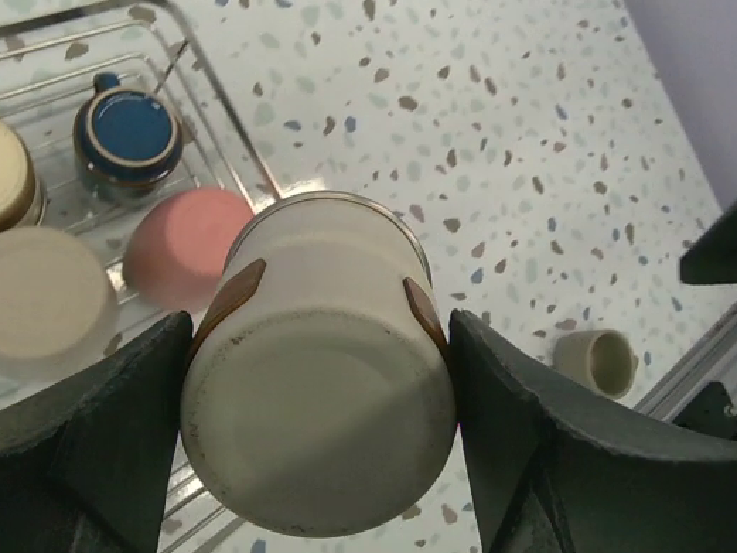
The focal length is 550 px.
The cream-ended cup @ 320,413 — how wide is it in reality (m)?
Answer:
0.058 m
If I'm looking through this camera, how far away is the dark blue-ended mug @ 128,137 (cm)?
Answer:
31.9 cm
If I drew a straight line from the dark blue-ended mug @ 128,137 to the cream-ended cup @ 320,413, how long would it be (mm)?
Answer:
253 mm
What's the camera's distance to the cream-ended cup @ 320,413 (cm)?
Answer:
12.0 cm
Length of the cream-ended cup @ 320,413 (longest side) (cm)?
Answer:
10.1 cm
